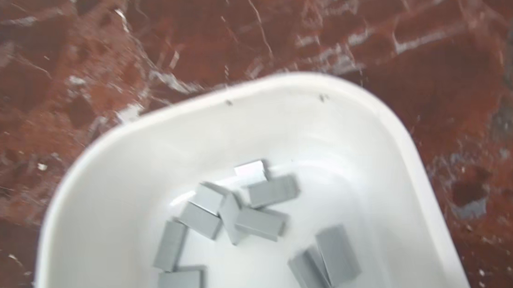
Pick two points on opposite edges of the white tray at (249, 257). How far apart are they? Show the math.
True size ≈ 16.7 cm
Edge pixels: (38, 257), (457, 257)
Apparent size = 457 − 38 = 419 px
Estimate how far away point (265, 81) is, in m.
0.14
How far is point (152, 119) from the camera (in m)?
0.15
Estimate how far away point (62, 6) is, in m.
0.30
